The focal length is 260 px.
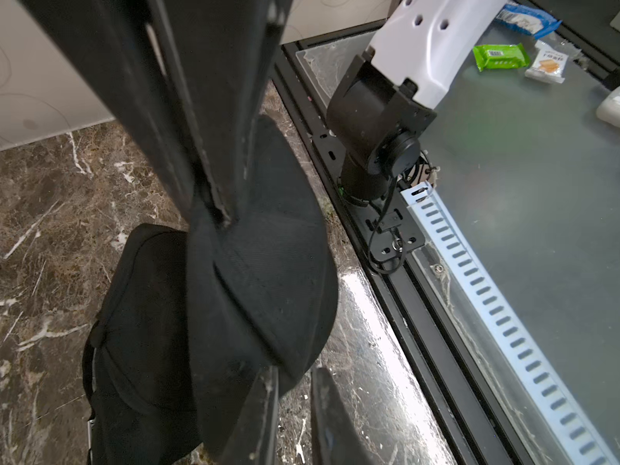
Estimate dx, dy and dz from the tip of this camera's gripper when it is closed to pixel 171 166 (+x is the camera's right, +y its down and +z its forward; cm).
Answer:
(-3.5, -6.8, -2.1)

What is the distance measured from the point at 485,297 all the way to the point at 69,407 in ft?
1.455

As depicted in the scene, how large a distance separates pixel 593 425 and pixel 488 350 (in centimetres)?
9.9

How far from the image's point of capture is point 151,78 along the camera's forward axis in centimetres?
5.8

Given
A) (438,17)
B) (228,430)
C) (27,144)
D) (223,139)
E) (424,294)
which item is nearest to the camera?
(223,139)

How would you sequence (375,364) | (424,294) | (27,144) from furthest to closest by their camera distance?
(27,144) → (424,294) → (375,364)

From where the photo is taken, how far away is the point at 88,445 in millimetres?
226

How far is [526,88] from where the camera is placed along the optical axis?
45.4 cm

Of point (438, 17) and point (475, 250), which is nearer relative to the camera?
point (438, 17)

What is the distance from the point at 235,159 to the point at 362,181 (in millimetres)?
249

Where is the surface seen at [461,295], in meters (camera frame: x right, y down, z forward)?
(0.169, 0.066, 0.304)

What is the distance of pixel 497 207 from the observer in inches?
13.94

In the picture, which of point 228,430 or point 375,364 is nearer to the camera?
point 228,430

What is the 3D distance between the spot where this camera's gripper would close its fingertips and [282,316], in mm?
22

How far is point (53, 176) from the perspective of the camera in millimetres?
341

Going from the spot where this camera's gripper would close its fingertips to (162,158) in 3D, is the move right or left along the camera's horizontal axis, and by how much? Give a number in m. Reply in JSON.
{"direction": "left", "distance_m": 0.036}

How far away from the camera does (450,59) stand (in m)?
0.204

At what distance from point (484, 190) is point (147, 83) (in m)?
0.410

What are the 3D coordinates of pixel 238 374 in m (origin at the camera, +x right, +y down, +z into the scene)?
(-0.028, 0.051, 0.098)

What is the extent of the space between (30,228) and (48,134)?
0.221 metres

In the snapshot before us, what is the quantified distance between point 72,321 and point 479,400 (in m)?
0.433

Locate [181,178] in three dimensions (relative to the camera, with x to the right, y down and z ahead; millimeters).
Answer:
(-40, -16, 78)

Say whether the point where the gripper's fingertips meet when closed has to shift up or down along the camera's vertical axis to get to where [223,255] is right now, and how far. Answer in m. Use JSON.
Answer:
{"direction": "up", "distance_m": 0.042}

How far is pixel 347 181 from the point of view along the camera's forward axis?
32.0cm

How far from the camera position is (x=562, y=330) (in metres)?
0.295

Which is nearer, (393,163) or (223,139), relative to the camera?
(223,139)

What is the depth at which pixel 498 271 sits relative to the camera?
1.043 ft
